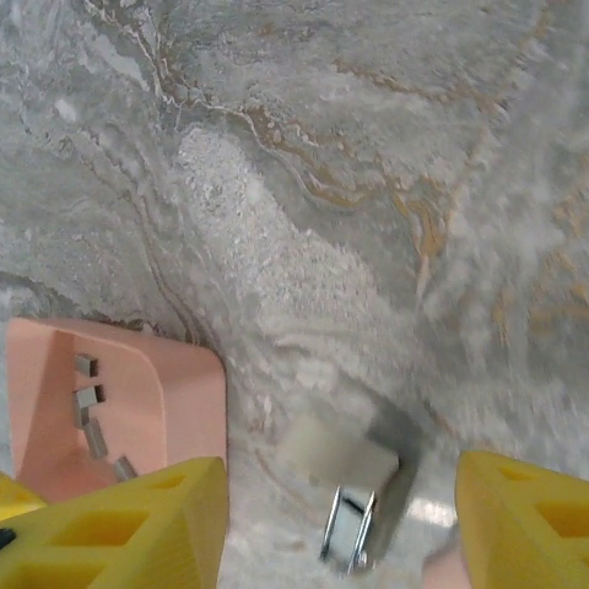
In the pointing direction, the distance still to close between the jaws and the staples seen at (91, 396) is 202 millimeters.
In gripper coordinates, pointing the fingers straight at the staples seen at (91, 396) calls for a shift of 172 millimeters left and 134 millimeters down.
